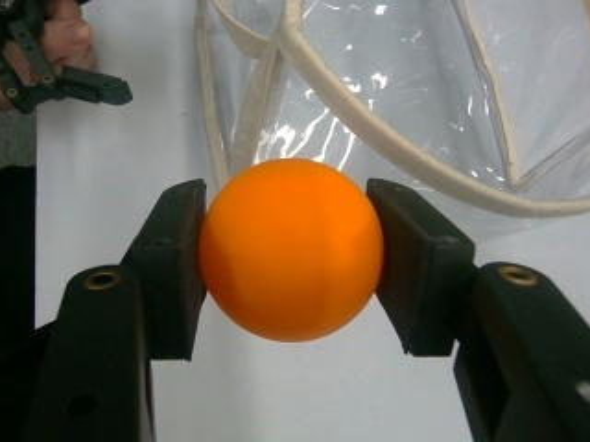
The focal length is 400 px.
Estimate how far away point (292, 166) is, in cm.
9.9
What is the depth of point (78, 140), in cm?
35.0
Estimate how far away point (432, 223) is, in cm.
8.3
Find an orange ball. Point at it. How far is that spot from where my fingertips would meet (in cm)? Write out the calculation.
Where the fingertips would meet: pixel (289, 244), depth ≈ 11.2 cm
Orange ball: pixel (292, 234), depth ≈ 8.7 cm
Forward = object depth − fingertip depth = 8.7 − 11.2 = -2.5 cm
Right of the fingertips ≈ -0.1 cm
Down from the fingertips ≈ -0.3 cm
Total distance = √(forward² + right² + down²) = √((-2.5)² + (-0.1)² + (-0.3)²) = 2.5 cm
